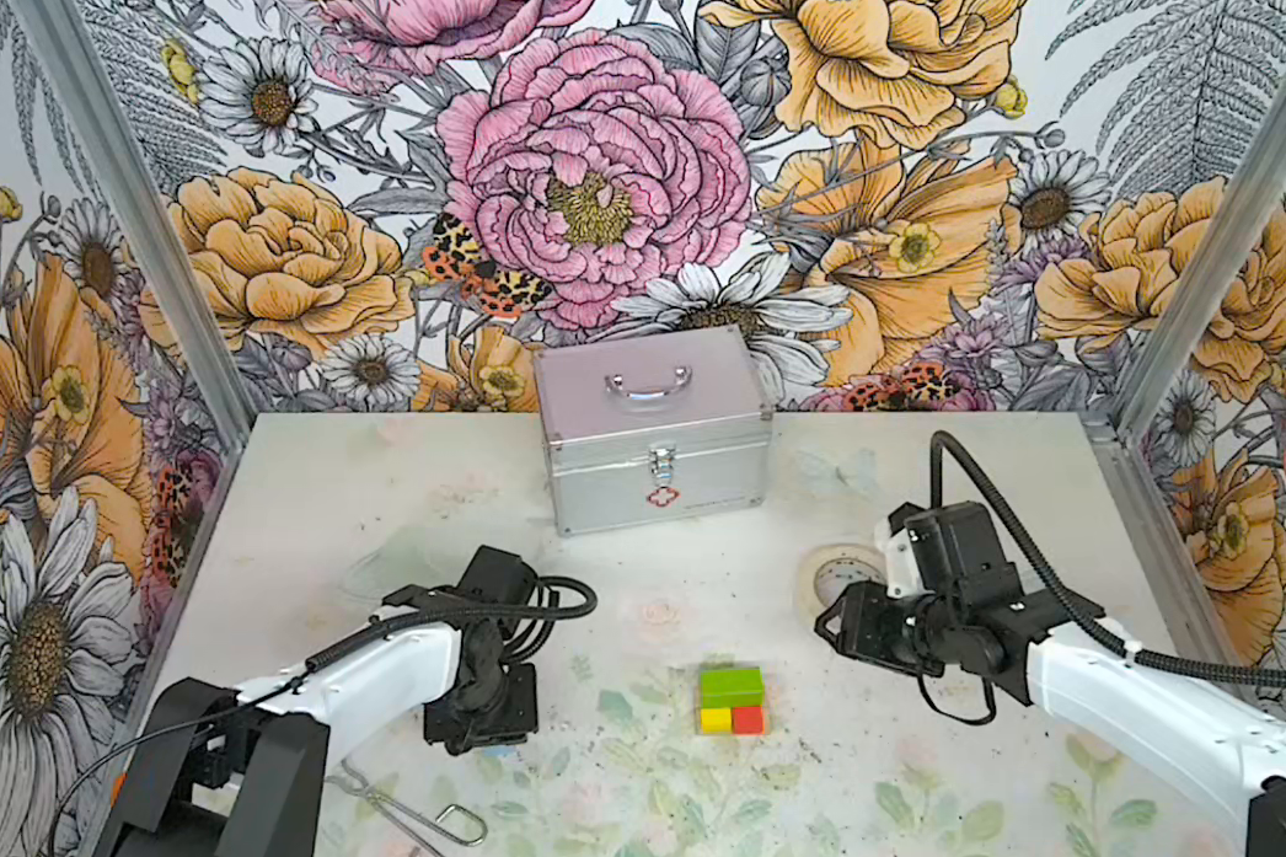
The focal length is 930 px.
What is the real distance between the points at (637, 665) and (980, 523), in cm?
42.7
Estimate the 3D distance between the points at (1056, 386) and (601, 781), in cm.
80.8
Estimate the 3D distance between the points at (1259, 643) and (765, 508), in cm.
56.7
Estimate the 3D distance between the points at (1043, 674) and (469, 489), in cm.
73.0
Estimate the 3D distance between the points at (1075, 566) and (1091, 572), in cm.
2.2
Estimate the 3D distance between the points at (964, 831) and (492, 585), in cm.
51.3
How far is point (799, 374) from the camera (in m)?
1.226
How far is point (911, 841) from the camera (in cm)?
88.7
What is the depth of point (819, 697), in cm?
98.3
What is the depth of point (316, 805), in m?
0.495
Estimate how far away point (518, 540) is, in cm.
109.8
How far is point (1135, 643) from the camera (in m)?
0.598
